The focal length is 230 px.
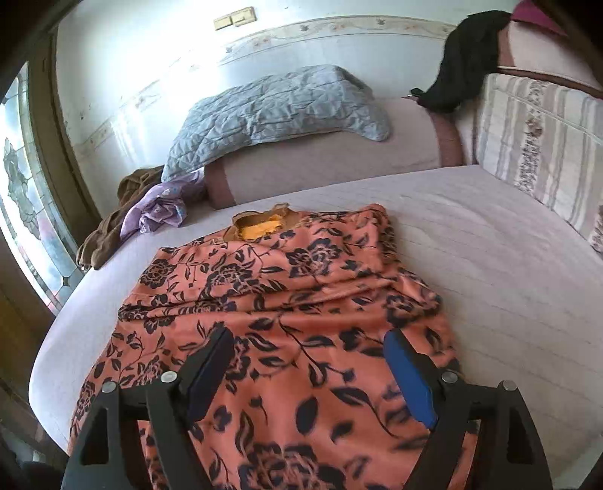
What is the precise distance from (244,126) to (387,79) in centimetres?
57.7

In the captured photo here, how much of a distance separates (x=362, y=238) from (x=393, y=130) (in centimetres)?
40.5

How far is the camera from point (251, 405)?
6.40 inches

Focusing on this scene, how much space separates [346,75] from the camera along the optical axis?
48.9cm

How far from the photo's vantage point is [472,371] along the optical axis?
0.463ft

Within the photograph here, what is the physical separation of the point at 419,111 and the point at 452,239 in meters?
0.456

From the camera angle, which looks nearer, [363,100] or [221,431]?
[221,431]

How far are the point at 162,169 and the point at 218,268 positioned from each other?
759mm

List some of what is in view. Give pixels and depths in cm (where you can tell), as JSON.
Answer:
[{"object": "striped cushion", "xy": [535, 143]}, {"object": "brown cloth", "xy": [106, 234], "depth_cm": 57.6}, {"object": "purple cloth", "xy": [158, 207], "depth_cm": 55.6}, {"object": "grey quilted pillow", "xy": [271, 109], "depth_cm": 46.9}]

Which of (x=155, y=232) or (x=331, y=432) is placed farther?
(x=155, y=232)

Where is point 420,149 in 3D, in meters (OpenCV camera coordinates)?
(0.317, -0.306, 0.521)

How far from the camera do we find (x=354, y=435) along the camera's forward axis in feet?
0.416

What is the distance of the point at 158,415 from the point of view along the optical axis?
0.157ft

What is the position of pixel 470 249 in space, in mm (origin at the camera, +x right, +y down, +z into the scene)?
(227, -17, 259)

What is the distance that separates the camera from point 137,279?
0.413 meters

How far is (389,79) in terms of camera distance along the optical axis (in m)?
0.616

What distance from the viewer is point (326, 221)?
0.350 meters

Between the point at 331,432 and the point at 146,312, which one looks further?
the point at 146,312
